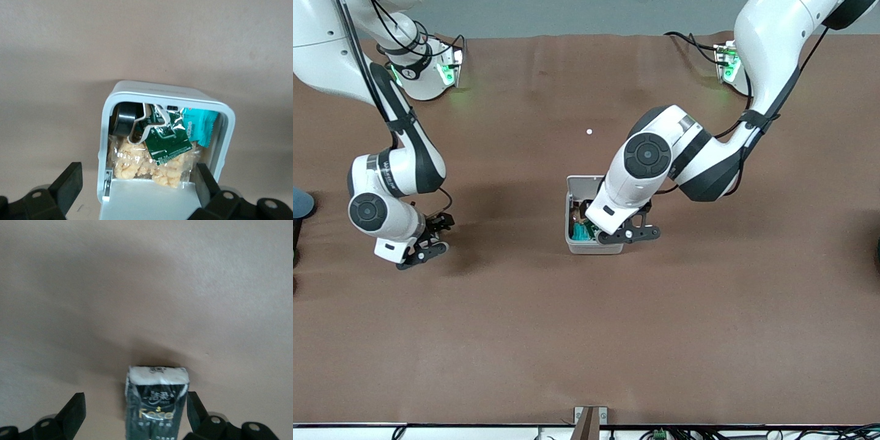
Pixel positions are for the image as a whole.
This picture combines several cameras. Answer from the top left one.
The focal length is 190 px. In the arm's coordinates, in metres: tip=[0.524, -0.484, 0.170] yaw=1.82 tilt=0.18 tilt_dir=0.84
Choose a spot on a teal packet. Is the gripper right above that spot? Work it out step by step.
Teal packet: pixel (201, 126)
Spot straight below the gripper: (136, 143)
Offset right in the image ≈ 0.080 m
Offset up in the image ≈ 0.014 m
Image right, in the arm's axes = (cos(yaw), sin(yaw)) = (cos(1.82), sin(1.82)) = (-0.247, 0.969)
Image up, in the arm's axes = (-sin(yaw), cos(yaw)) = (-0.969, -0.247)
Move = offset right · image right + offset up · image up = 0.080 · (-0.247, 0.969) + 0.014 · (-0.969, -0.247) = (-0.033, 0.074) m
Goal = tip + move = (0.524, -0.484) + (-0.033, 0.074) = (0.491, -0.410) m
Distance to move = √((-0.033)² + 0.074²) = 0.081 m
Lined up (within 0.02 m)? 0.081 ≥ 0.02, so no
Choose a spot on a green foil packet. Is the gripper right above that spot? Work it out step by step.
Green foil packet: pixel (166, 143)
Spot straight below the gripper: (136, 143)
Offset right in the image ≈ 0.037 m
Offset up in the image ≈ -0.005 m
Image right, in the arm's axes = (cos(yaw), sin(yaw)) = (cos(1.82), sin(1.82)) = (-0.247, 0.969)
Image up, in the arm's axes = (-sin(yaw), cos(yaw)) = (-0.969, -0.247)
Move = offset right · image right + offset up · image up = 0.037 · (-0.247, 0.969) + (-0.005) · (-0.969, -0.247) = (-0.004, 0.037) m
Goal = tip + move = (0.524, -0.484) + (-0.004, 0.037) = (0.520, -0.447) m
Distance to move = √((-0.004)² + 0.037²) = 0.037 m
Lined up (within 0.02 m)? 0.037 ≥ 0.02, so no
